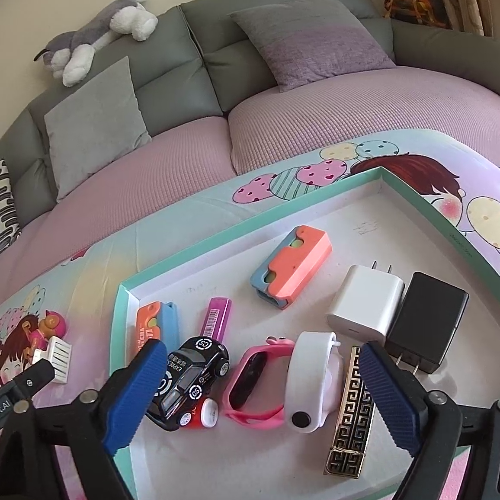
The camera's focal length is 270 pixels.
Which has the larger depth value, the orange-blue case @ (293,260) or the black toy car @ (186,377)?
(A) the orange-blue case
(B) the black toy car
(A)
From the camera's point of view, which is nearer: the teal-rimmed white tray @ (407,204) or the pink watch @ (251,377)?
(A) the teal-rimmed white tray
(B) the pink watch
(B)
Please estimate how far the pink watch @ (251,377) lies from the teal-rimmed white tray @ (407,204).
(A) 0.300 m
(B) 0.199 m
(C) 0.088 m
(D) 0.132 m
(B)
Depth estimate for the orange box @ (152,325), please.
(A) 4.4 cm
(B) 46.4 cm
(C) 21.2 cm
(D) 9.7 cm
(C)
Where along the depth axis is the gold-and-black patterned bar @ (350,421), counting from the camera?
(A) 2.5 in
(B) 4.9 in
(B)
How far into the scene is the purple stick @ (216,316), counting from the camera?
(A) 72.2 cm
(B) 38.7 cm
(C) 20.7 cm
(C)
